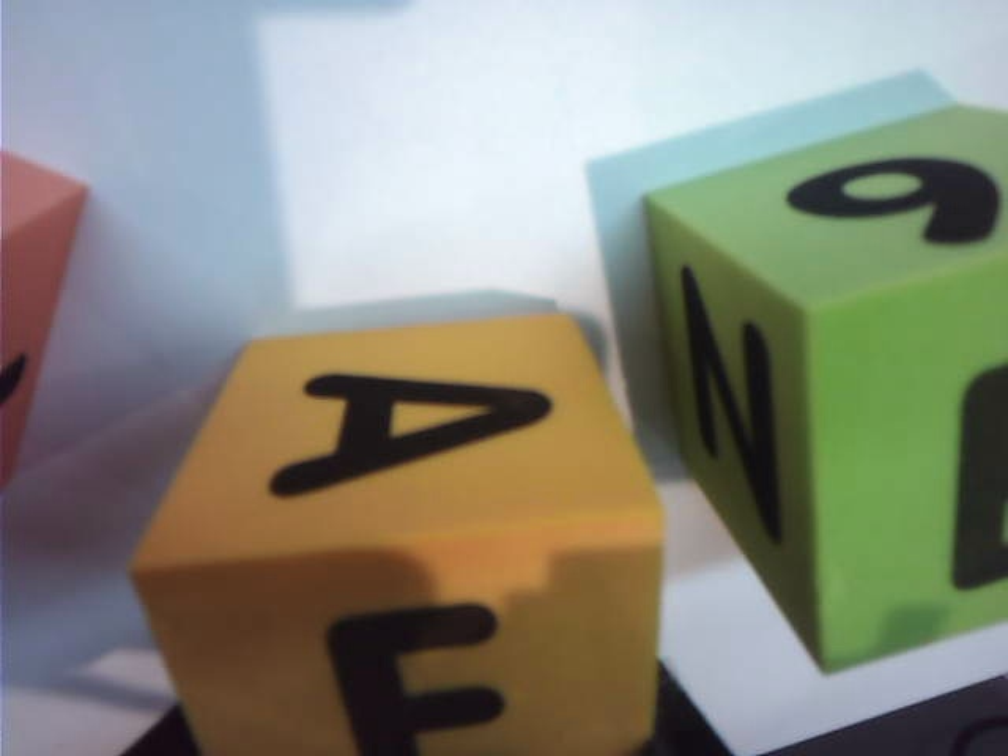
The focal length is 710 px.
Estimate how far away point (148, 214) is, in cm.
9.9
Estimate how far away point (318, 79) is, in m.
0.095
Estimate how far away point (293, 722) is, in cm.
7.7
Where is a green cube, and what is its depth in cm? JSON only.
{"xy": [851, 396], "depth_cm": 6.9}
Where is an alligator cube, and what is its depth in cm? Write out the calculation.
Location: (411, 520)
Edge pixels: (145, 534), (662, 534)
Size in pixels = 662 - 145 = 517 px
Physical size ≈ 5.0 cm
Depth = focal length * physical size / size in pixels = 710 * 5.0 / 517 = 6.9 cm
